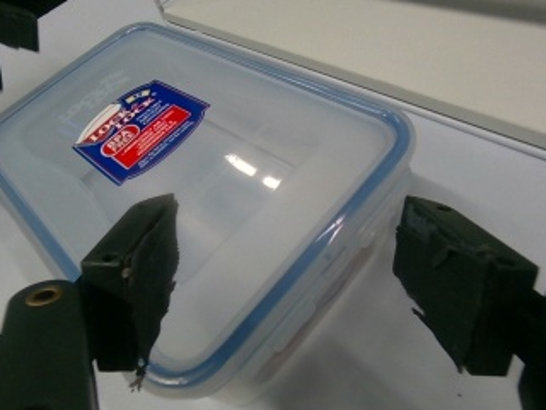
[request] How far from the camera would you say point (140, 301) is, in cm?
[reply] 7.2 centimeters
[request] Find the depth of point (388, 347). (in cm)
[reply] 15.4 centimeters
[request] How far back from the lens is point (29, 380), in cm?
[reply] 4.8 centimeters
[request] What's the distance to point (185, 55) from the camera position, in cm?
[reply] 18.2 centimeters
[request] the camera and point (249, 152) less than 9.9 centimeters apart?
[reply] no
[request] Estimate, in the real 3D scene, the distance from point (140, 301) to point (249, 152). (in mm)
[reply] 79 millimeters
